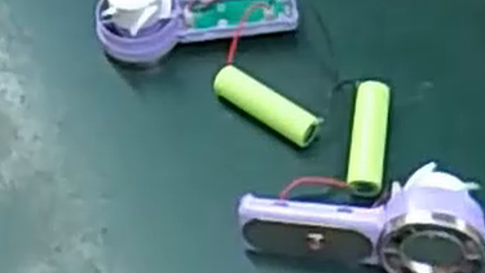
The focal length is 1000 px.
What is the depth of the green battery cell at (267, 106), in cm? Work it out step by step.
Opposite edges: (215, 74), (315, 136)
Physical span ≈ 5.2 cm
Span in the image = √((315 − 215)² + (136 − 74)²) = 118 px
Depth = focal length × physical span ÷ span in the image = 1000 × 5.2 ÷ 118 = 44.1 cm
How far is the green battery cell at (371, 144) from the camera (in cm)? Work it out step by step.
Opposite edges: (374, 80), (363, 195)
Physical span ≈ 4.9 cm
Span in the image = √((374 − 363)² + (195 − 80)²) = 116 px
Depth = focal length × physical span ÷ span in the image = 1000 × 4.9 ÷ 116 = 42.2 cm
